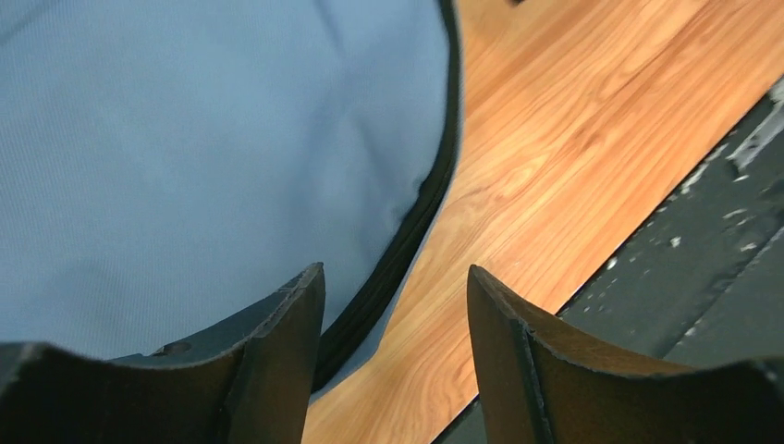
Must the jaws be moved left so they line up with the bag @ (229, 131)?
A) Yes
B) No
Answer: A
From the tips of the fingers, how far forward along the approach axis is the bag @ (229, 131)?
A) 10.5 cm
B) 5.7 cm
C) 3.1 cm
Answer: A
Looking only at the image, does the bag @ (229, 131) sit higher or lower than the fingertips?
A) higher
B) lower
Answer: A
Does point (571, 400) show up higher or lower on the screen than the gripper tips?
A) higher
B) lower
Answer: B
